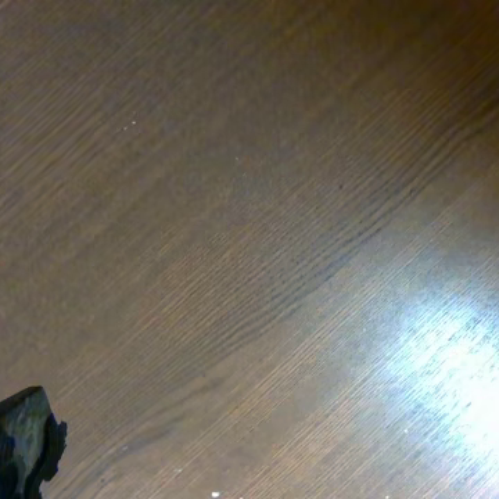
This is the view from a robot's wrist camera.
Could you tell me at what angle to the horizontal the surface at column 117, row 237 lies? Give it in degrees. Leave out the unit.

0

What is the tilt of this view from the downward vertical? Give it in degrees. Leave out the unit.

7

